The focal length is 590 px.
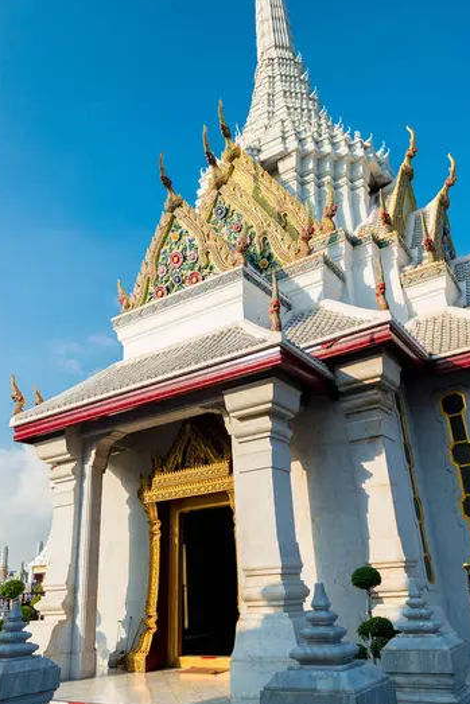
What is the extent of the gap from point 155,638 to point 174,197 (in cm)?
753

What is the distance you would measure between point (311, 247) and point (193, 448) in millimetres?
4698

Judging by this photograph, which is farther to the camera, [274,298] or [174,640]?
[174,640]

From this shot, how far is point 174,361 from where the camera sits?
8.03m

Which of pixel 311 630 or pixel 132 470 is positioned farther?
pixel 132 470

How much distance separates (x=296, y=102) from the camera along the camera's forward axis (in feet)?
68.0

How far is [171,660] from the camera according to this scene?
328 inches

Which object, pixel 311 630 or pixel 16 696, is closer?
pixel 311 630

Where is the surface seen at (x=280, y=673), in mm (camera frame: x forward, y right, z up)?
(2994, 234, -1643)

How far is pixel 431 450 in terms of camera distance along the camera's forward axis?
26.6 feet

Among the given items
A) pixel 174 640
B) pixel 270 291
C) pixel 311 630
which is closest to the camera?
pixel 311 630

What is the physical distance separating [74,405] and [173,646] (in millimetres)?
3754

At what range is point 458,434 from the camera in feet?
26.1

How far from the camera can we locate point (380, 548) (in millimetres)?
6695

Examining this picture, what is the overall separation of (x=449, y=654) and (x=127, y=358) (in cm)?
775

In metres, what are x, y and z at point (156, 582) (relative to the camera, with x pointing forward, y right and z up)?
(8.58, -1.14, -3.36)

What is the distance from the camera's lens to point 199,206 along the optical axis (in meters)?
12.7

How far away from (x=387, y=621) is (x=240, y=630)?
1.48 meters

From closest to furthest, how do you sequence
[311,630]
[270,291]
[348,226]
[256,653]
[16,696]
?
1. [311,630]
2. [16,696]
3. [256,653]
4. [270,291]
5. [348,226]

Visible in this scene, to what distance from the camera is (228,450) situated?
27.1ft

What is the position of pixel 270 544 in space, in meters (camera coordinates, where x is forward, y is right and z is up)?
(6.14, 0.37, -2.01)

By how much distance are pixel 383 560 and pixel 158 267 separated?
6.76 m

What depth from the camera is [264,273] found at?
1111 centimetres
